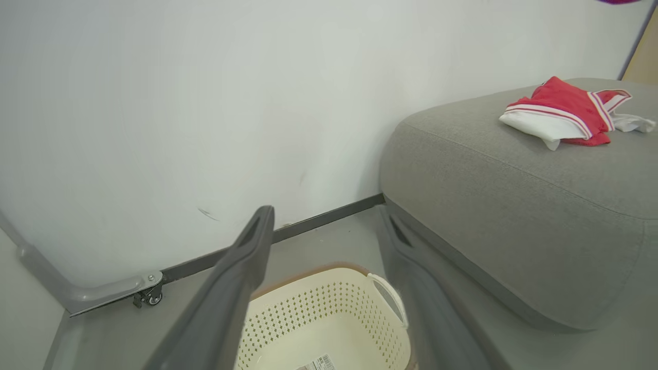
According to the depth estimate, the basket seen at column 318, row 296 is 0.507 m from the camera.
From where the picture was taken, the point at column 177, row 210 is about 0.584 m away.
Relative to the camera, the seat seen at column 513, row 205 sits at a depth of 0.425 m.
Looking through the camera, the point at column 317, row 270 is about 0.477 m away.
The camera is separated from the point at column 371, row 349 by 0.486 m.
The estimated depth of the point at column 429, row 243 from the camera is 0.691 m.
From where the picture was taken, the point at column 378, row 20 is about 0.572 m away.
